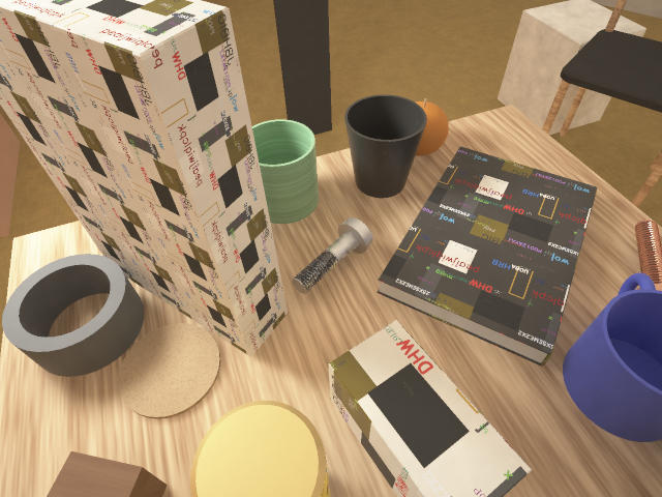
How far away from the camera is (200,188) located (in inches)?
9.64

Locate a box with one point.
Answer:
[419,421]

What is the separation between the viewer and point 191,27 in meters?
0.197

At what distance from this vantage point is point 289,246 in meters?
0.478

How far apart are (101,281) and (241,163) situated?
248 mm

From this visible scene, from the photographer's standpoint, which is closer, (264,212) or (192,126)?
(192,126)

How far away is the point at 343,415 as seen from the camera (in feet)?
1.152

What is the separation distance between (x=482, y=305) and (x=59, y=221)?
5.822ft

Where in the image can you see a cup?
(384, 157)

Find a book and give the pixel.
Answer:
(493, 253)

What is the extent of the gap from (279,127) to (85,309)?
0.913 ft

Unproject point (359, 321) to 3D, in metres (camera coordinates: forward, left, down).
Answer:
(0.416, -0.027, 0.070)

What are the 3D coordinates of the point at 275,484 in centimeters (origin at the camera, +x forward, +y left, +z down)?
(22.9, 2.9, 12.4)

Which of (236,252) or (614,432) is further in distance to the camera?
(614,432)

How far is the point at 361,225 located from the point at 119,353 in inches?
10.19

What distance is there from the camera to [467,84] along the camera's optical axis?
2.259 m

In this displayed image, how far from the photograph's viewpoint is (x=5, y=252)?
1.599m

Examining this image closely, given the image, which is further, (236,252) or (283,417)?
(236,252)

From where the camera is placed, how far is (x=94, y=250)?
48.3cm

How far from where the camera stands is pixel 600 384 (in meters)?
0.326

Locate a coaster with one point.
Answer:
(169,371)
